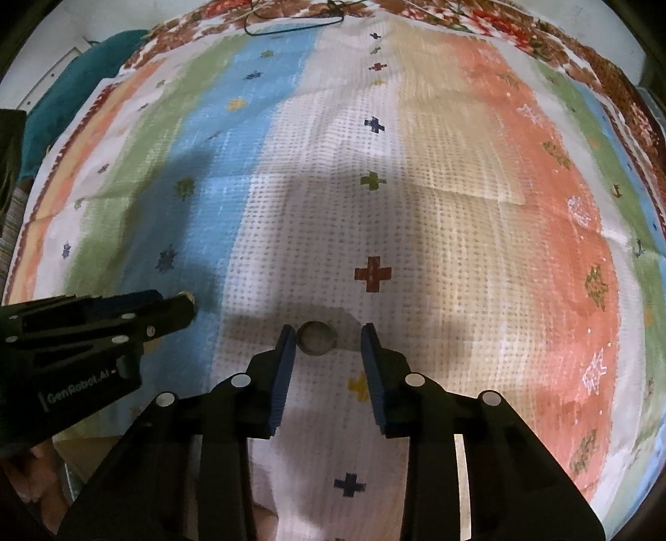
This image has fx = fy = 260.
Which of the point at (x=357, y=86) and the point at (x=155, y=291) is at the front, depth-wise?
the point at (x=155, y=291)
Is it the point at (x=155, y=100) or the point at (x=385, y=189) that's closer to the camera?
the point at (x=385, y=189)
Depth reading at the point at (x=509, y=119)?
approx. 0.177 meters
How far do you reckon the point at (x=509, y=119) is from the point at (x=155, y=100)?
approx. 0.451 meters
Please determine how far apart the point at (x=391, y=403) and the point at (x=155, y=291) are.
approx. 0.151 meters
